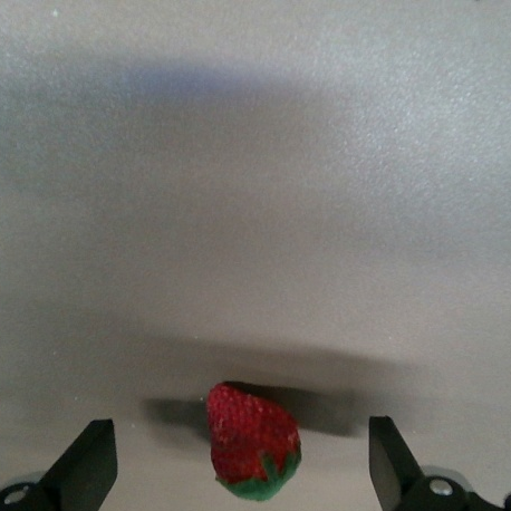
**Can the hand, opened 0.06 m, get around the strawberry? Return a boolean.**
True

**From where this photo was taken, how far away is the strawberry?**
0.134 m.

